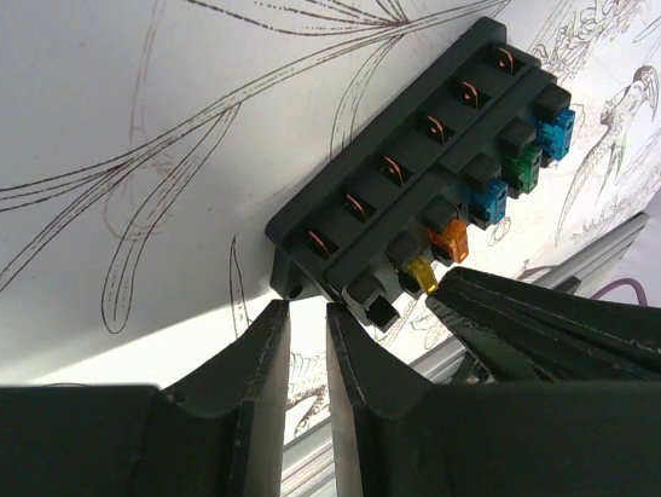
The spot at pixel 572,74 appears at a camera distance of 21.2 centimetres.
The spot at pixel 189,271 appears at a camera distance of 12.6 centimetres.
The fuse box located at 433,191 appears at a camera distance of 13.4 centimetres.
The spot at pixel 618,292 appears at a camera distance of 71.1 centimetres.
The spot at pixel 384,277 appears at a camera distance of 13.8 centimetres.
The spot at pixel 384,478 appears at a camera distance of 5.2 centimetres.
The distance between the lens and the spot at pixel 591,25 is 19.8 centimetres.
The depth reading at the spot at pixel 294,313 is 17.6 centimetres.
